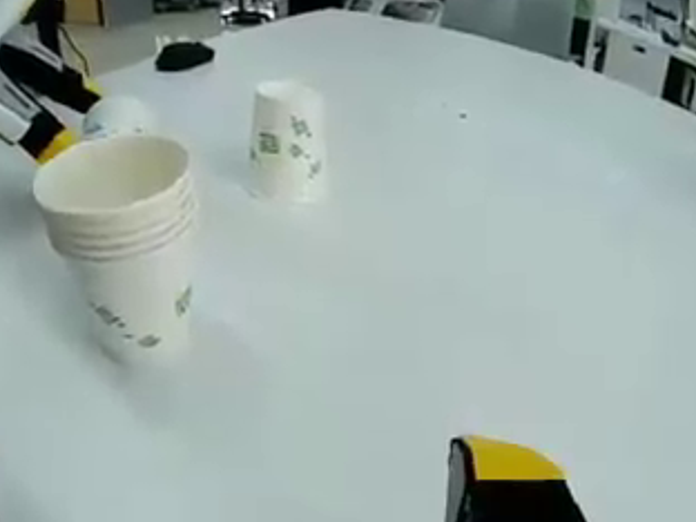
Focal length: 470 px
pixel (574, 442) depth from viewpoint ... 9.0 in
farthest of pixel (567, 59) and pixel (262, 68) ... Pixel (567, 59)
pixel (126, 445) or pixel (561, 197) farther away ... Pixel (561, 197)
